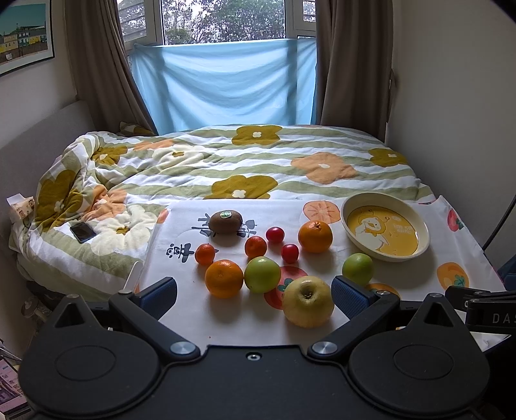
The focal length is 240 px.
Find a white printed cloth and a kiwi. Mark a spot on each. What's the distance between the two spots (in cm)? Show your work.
White printed cloth: pixel (245, 326), depth ≈ 32.4 cm
Kiwi: pixel (225, 221), depth ≈ 45.2 cm
Offset in the image plane ≈ 15.7 cm
Depth offset = 45.2 - 32.4 = 12.8 cm
Straight-line distance = √(offset in the image plane² + depth offset²) = √(15.7² + 12.8²) = 20.3 cm
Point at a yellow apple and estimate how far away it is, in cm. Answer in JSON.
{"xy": [308, 301], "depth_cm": 29.1}
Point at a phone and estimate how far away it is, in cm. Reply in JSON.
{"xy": [83, 232], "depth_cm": 76.7}
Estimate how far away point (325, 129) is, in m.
1.289
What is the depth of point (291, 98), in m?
1.566
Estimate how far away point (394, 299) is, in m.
0.088
